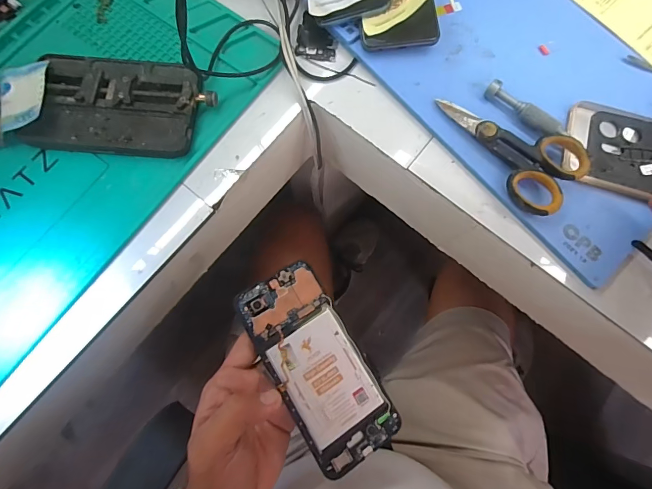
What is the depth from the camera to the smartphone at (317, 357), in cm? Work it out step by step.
Edges: (260, 282), (364, 459)
Real span parallel to the image plane: about 17.0 cm
Apparent span = sqrt((364 - 260)^2 + (459 - 282)^2) = 205 px
Focal length: about 380 px
Depth = focal length * real span / apparent span = 380 * 17.0 / 205 = 31.5 cm
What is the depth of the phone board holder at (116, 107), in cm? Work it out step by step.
Edges: (44, 90), (214, 103)
Real span parallel to the image plane: about 15.6 cm
Apparent span = sqrt((214 - 44)^2 + (103 - 90)^2) = 170 px
Depth = focal length * real span / apparent span = 380 * 15.6 / 170 = 34.9 cm
